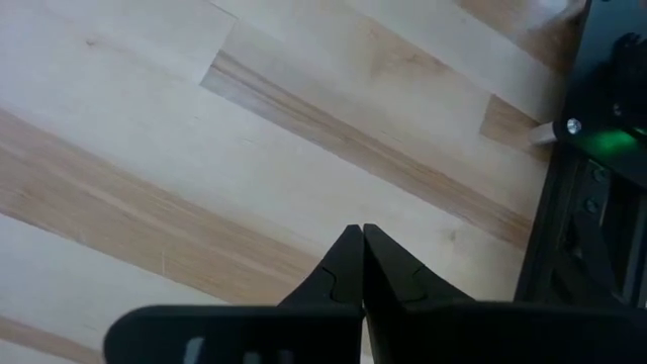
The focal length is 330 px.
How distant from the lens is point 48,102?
145mm

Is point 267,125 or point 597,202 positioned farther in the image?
point 597,202

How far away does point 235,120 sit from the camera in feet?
0.551

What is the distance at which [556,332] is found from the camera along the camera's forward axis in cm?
3.5

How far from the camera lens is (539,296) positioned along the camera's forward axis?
191mm

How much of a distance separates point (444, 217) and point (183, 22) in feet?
0.589

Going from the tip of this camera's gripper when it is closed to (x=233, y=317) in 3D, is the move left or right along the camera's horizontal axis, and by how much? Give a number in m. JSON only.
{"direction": "left", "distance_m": 0.020}

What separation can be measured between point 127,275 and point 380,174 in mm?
136

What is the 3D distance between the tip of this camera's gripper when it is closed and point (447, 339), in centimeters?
6.6

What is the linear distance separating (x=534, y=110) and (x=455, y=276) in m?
0.130

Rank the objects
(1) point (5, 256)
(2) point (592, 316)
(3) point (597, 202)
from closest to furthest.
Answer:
(2) point (592, 316), (1) point (5, 256), (3) point (597, 202)

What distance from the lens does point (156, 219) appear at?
15.3 centimetres

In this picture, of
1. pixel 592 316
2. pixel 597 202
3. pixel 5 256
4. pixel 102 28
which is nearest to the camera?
pixel 592 316

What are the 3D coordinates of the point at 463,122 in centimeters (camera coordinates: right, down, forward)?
(8.7, -3.8, 20.9)

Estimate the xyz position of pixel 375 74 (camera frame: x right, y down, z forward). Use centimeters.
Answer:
(2.9, -6.5, 19.4)

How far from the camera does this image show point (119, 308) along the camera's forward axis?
14.4 cm

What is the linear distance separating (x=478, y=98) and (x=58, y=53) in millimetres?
233

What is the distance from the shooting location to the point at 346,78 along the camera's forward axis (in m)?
0.189

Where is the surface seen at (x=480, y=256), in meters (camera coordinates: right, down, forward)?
(0.095, 0.045, 0.201)

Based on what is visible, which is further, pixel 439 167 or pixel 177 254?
pixel 439 167

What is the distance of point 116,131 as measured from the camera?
5.98 inches

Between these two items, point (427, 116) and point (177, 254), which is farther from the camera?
point (427, 116)

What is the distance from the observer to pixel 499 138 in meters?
0.215

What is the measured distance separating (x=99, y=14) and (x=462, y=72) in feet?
0.676

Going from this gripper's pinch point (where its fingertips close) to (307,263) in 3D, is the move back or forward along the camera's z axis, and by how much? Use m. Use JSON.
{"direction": "forward", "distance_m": 0.061}

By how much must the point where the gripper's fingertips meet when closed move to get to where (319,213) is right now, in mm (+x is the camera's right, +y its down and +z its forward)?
(-15, -2, 66)

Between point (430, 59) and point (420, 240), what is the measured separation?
4.46 inches
